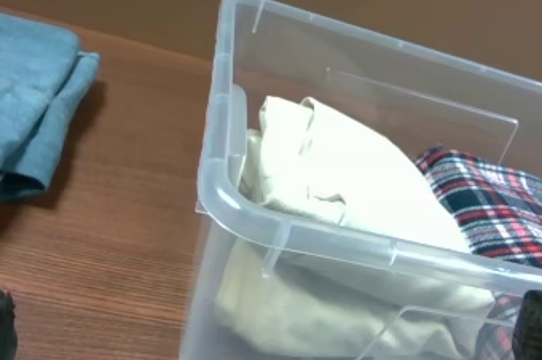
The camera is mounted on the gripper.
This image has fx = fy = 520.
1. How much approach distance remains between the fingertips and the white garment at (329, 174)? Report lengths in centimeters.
21.9 cm.
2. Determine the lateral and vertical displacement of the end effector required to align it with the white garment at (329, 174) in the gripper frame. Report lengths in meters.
Right 0.039 m, down 0.099 m.
